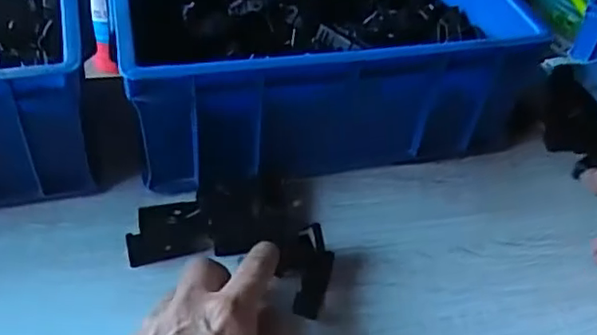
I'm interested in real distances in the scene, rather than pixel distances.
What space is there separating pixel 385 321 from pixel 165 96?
0.224 meters

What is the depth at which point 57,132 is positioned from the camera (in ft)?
1.488

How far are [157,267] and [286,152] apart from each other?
0.445 feet

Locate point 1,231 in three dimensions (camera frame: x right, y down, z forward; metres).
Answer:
(-0.227, 0.049, 0.471)

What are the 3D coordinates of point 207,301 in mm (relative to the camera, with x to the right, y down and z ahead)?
(-52, 77, 355)

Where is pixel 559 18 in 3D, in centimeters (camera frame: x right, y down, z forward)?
(78.6, -44.8, 185.5)

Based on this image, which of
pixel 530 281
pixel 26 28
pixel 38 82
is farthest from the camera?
pixel 26 28

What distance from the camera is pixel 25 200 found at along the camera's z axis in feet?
1.598

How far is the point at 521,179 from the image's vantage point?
1.813 feet

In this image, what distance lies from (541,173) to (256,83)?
282 millimetres

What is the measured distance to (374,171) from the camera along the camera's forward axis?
549 mm

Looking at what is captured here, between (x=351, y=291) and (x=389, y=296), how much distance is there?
2.8 centimetres

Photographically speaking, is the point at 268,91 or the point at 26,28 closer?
the point at 268,91

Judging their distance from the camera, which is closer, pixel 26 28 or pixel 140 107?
pixel 140 107

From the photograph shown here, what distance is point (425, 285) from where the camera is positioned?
0.464 meters

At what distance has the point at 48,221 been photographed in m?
0.479

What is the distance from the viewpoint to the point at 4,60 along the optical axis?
1.549ft

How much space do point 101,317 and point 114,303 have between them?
0.042 feet

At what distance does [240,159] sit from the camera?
50.2cm

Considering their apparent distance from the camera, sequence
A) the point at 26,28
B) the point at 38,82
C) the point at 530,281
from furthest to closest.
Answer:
the point at 26,28 > the point at 530,281 > the point at 38,82

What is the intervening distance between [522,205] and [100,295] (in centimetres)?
34.9

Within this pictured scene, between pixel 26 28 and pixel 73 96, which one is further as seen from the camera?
pixel 26 28

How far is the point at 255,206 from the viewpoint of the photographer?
1.604ft
